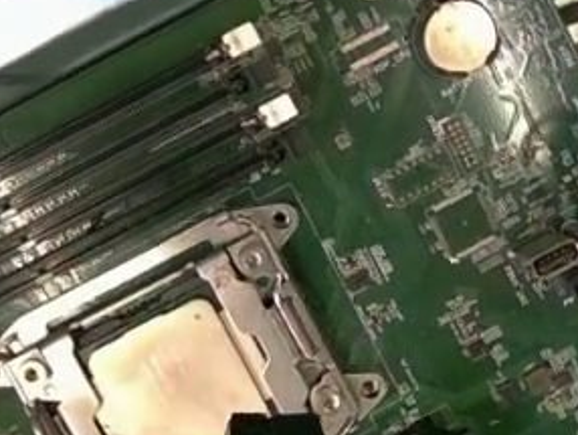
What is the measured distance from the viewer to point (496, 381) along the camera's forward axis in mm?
246

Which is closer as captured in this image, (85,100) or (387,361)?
(85,100)

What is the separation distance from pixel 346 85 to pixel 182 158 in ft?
0.166

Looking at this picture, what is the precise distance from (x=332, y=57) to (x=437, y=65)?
1.14 inches

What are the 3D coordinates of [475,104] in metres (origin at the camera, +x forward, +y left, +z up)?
(0.231, -0.053, 0.033)

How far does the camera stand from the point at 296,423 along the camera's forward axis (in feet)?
0.493

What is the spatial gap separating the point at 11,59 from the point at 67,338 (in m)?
0.163

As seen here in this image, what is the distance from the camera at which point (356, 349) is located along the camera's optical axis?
0.240 meters

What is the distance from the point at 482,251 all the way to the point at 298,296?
0.182 ft

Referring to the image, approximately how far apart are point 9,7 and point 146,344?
0.537 feet

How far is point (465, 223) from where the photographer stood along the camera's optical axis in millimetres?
237

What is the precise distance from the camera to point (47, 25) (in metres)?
0.072

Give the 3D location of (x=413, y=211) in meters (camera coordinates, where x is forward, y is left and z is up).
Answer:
(0.235, -0.035, 0.002)

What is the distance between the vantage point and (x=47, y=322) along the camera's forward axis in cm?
22.7

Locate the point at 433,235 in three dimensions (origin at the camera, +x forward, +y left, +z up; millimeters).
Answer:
(237, -41, -5)

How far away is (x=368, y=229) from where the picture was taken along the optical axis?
234 millimetres

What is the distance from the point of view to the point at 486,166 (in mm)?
235

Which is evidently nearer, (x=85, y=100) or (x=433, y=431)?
(x=85, y=100)

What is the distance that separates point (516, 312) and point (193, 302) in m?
0.095

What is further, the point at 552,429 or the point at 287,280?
the point at 552,429

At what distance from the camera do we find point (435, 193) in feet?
0.770
